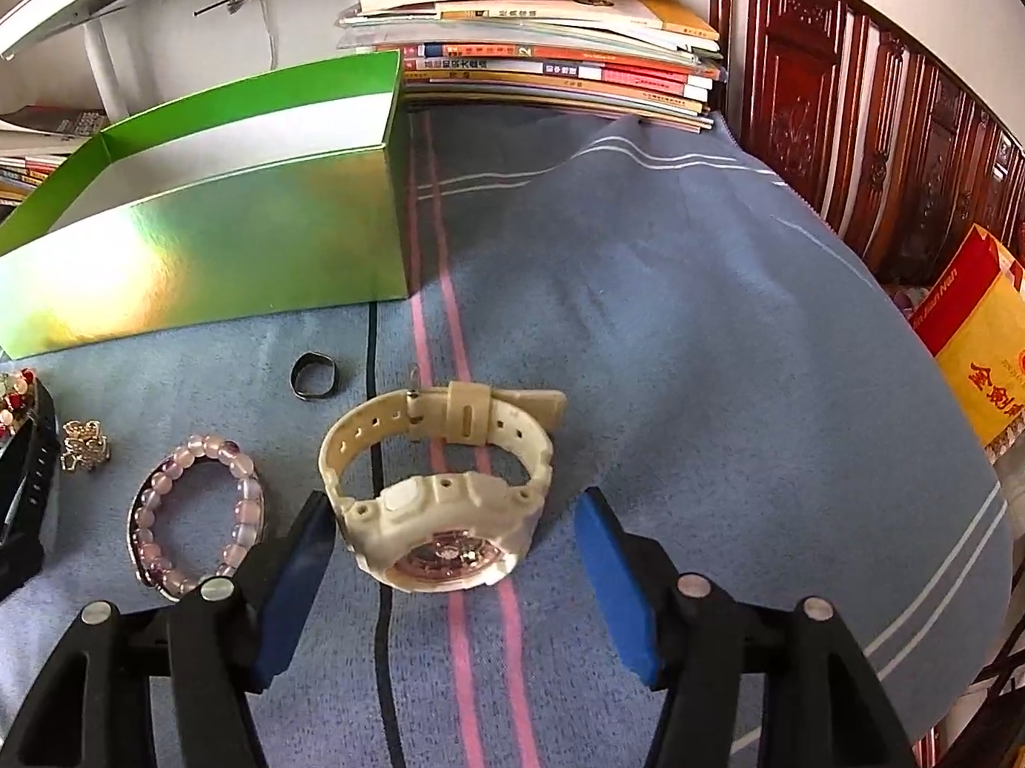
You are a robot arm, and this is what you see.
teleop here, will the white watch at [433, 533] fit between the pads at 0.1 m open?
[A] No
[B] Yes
B
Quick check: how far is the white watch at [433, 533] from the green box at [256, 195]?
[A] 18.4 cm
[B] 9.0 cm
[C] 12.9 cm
C
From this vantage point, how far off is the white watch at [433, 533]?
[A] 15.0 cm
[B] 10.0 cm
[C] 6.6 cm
B
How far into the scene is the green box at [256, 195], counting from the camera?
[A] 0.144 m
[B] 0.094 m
A
